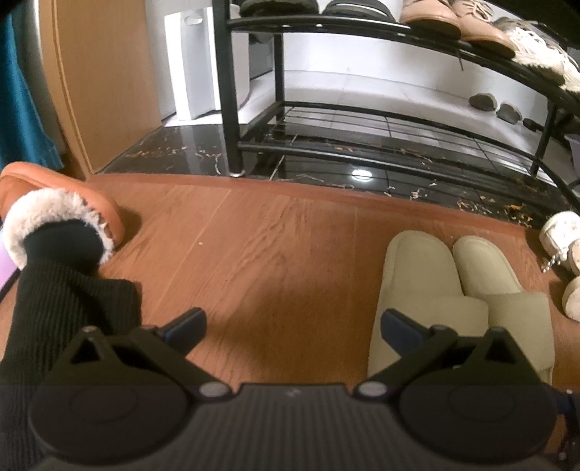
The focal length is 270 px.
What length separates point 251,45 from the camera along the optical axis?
1.062m

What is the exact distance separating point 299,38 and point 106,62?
4.304 ft

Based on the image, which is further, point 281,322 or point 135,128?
point 135,128

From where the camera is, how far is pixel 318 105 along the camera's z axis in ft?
1.979

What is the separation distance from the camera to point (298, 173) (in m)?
0.449

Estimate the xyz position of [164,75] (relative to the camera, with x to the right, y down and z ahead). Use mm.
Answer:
(-386, -514, 625)

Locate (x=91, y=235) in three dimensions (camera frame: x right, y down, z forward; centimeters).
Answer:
(-25.8, -1.3, 27.4)

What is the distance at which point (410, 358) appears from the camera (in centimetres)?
7.1

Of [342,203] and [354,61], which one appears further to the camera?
[354,61]

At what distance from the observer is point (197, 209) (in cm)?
37.7

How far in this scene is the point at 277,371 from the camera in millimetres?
215

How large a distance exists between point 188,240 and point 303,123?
18.32 inches

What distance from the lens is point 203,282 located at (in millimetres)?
283

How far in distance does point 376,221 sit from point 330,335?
0.184 meters

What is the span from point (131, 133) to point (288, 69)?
127.4 cm

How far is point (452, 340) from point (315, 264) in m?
0.227

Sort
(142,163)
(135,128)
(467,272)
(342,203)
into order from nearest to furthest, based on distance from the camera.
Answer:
(467,272)
(342,203)
(142,163)
(135,128)

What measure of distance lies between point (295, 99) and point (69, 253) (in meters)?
0.870

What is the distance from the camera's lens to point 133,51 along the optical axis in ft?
1.519

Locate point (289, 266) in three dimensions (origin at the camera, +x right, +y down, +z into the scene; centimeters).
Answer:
(-0.3, 2.3, 30.0)

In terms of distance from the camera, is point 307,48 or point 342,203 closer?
point 342,203

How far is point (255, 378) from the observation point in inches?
8.25

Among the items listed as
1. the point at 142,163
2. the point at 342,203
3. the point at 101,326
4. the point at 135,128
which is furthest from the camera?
the point at 135,128
